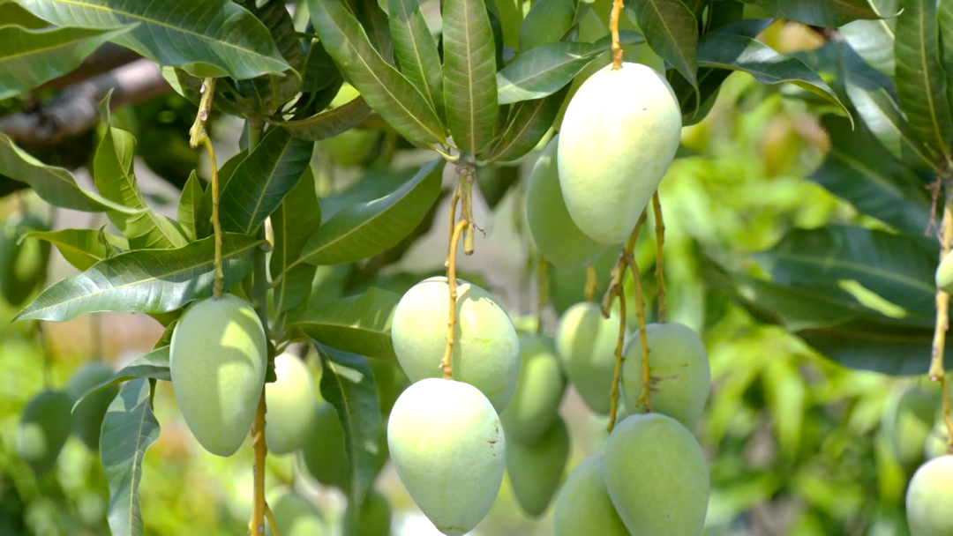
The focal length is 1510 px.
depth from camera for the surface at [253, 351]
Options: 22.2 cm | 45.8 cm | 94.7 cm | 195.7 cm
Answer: 94.7 cm
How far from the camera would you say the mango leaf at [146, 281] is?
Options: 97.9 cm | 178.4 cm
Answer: 97.9 cm
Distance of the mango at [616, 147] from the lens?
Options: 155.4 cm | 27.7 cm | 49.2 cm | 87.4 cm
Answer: 87.4 cm
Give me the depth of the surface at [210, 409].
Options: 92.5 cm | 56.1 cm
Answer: 92.5 cm
